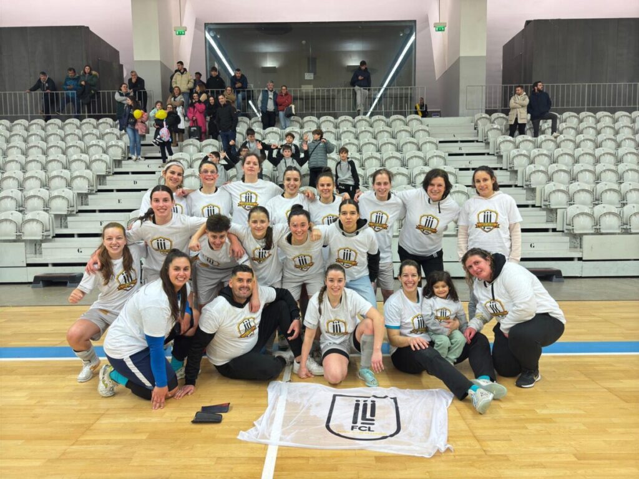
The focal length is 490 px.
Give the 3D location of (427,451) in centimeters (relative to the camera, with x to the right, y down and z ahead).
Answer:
(56, 109, 249)

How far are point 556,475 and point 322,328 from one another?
68.0 inches

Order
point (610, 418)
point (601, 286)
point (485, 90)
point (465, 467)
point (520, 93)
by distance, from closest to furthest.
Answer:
1. point (465, 467)
2. point (610, 418)
3. point (601, 286)
4. point (520, 93)
5. point (485, 90)

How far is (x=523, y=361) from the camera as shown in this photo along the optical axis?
3.35m

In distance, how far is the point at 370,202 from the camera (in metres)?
4.23

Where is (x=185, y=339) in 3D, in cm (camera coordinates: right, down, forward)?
(-94, 71, 342)

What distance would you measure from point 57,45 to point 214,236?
13064 millimetres

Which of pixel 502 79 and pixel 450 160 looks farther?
pixel 502 79

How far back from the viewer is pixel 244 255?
3.69 metres

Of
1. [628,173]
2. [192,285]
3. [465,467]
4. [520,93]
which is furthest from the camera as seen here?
[520,93]

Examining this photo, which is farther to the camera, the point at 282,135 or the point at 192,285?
the point at 282,135

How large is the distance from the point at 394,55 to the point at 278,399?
46.3 feet

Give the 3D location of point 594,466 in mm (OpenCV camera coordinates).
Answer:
(1328, 1096, 2348)

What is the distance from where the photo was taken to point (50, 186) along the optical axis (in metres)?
8.66

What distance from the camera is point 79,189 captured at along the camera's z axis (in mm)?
8641

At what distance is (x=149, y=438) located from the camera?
2.69 meters

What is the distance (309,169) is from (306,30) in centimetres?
877

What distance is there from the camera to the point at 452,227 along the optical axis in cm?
732

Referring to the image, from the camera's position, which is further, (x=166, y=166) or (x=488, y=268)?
(x=166, y=166)

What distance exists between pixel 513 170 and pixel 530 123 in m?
2.72

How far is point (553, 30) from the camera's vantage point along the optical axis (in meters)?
13.3

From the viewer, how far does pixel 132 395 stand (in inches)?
130

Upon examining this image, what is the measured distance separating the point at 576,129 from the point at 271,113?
272 inches
